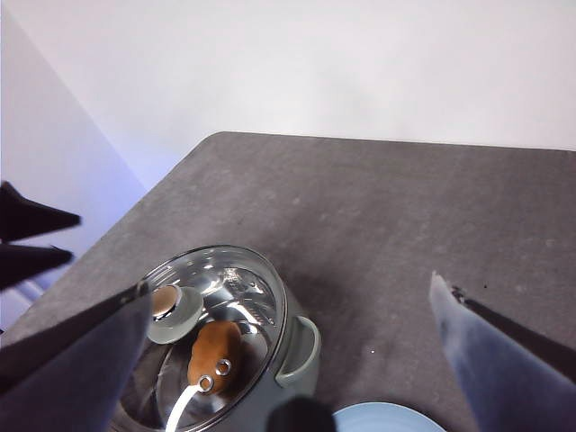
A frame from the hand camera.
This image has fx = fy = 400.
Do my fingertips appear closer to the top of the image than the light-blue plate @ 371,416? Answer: Yes.
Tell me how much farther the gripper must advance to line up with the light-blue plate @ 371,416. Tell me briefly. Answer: Something like 22.1 centimeters.
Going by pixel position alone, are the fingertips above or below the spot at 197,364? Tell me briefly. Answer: In the shot, the fingertips are above the spot at 197,364.
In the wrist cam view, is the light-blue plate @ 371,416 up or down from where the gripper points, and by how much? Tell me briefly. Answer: About 29.6 centimeters down.
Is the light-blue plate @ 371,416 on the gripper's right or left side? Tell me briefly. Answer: I'd say right.
